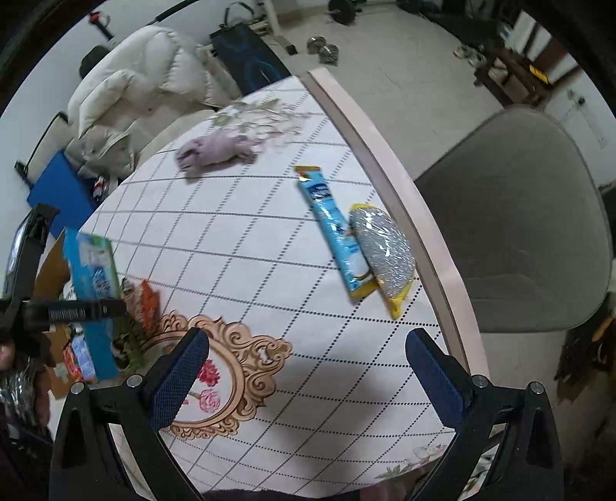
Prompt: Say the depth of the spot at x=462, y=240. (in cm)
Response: 44.7 cm.

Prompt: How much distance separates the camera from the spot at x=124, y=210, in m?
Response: 0.336 m.

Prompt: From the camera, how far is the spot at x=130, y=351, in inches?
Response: 11.2 in.

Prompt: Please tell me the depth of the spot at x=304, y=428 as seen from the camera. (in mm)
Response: 268 mm.

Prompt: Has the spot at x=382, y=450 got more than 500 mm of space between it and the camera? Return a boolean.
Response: False

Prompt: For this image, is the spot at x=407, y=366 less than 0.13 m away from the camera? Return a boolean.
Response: False

